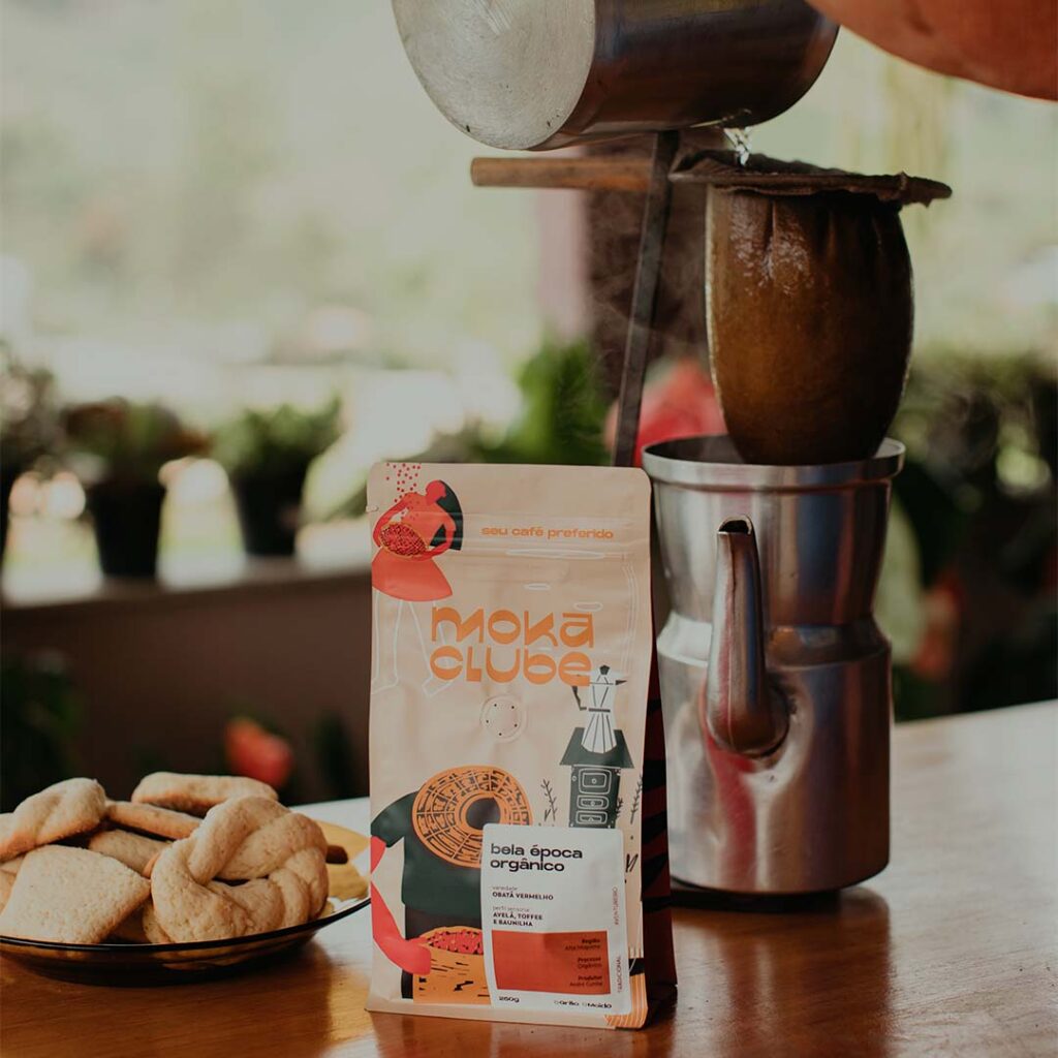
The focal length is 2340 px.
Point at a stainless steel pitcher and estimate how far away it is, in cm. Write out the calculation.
Position in the image: (774, 668)
Edges: (764, 466), (783, 891)
Span in the image = √((783 − 764)² + (891 − 466)²) = 425 px
Real span ≈ 17.8 cm
Depth = focal length × real span / span in the image = 2340 × 17.8 / 425 = 98.0 cm
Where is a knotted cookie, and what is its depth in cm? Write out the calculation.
Position in the image: (247, 861)
Edges: (145, 922), (324, 841)
Span in the image = √((324 − 145)² + (922 − 841)²) = 196 px
Real span ≈ 7.8 cm
Depth = focal length × real span / span in the image = 2340 × 7.8 / 196 = 93.1 cm
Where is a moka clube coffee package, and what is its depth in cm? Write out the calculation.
Position in the image: (516, 747)
Edges: (502, 468), (528, 1018)
Span in the image = √((528 − 502)² + (1018 − 468)²) = 551 px
Real span ≈ 21.1 cm
Depth = focal length × real span / span in the image = 2340 × 21.1 / 551 = 89.6 cm
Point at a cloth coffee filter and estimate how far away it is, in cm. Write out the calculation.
Position in the image: (805, 303)
Edges: (795, 163), (820, 461)
Span in the image = √((820 − 795)² + (461 − 163)²) = 299 px
Real span ≈ 12.4 cm
Depth = focal length × real span / span in the image = 2340 × 12.4 / 299 = 97.0 cm
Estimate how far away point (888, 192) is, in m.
0.955
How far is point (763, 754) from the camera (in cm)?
97.9
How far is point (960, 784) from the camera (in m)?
1.167
